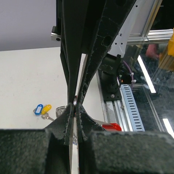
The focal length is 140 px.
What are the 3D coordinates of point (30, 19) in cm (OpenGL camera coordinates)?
(-26.9, 32.3, -65.7)

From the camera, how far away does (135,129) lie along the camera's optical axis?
19.12 inches

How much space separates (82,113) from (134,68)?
594 millimetres

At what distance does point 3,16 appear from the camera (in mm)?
631

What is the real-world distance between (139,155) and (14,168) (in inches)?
1.04

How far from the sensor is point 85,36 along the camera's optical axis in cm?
12.9

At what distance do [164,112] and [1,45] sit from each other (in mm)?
842

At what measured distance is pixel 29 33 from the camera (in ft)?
2.338

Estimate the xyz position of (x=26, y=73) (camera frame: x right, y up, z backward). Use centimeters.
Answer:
(-27.3, 6.0, -62.0)

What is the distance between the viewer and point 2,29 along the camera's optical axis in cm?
67.9

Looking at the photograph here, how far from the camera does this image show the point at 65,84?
0.588m

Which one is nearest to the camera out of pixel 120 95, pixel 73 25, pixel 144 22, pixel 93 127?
pixel 93 127

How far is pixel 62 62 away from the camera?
0.593 ft

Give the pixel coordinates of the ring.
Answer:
(75,99)

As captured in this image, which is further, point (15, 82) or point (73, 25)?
point (15, 82)

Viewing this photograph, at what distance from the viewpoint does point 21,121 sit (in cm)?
48.6

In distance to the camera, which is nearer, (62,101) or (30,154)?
(30,154)

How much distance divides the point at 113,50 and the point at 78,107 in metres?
0.380
